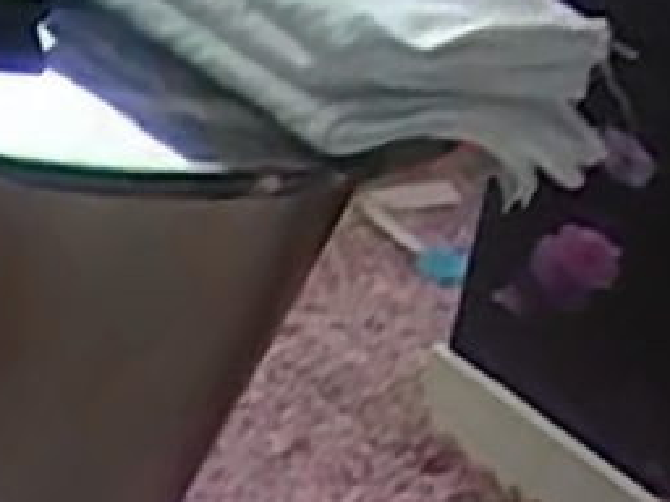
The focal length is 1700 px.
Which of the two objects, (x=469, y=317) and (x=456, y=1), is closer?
(x=456, y=1)

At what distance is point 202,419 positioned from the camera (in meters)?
1.022

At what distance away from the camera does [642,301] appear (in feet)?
3.800

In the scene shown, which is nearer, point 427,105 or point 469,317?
point 427,105

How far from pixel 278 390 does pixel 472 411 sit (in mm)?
173

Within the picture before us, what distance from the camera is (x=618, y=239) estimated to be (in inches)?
44.89

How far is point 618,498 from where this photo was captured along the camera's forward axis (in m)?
1.262

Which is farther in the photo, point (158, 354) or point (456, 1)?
point (158, 354)

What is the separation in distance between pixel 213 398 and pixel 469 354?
0.344m

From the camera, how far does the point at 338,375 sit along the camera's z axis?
56.17 inches

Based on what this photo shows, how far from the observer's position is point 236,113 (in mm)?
737

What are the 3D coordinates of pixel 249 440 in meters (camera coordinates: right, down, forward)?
(-0.069, 0.154, 1.380)

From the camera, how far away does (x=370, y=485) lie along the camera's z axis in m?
1.357

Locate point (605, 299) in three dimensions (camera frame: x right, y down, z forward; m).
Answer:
(0.185, 0.033, 1.179)

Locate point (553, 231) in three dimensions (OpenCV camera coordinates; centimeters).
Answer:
(15.1, -1.4, 119.2)

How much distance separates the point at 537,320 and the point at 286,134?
0.560 metres

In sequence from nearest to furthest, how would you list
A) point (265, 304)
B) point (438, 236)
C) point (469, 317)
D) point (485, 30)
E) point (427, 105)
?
point (427, 105)
point (485, 30)
point (265, 304)
point (469, 317)
point (438, 236)

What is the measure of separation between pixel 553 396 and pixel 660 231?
19.7cm

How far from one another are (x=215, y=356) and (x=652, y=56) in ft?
1.007

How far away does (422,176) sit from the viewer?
1568mm

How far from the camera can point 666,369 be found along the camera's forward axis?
1178 mm

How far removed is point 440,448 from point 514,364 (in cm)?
15.5

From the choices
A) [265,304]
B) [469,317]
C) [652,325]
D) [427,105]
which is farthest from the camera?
[469,317]
